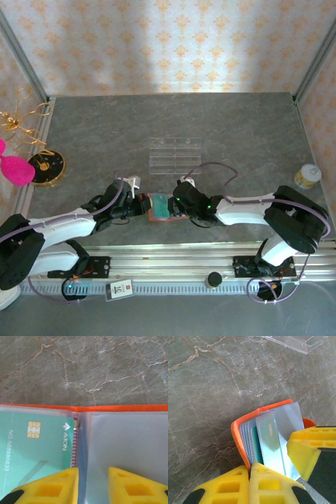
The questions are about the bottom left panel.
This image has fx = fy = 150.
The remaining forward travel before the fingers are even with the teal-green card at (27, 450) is 1.1 centimeters.
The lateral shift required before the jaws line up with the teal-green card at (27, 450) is 4.5 centimeters left.
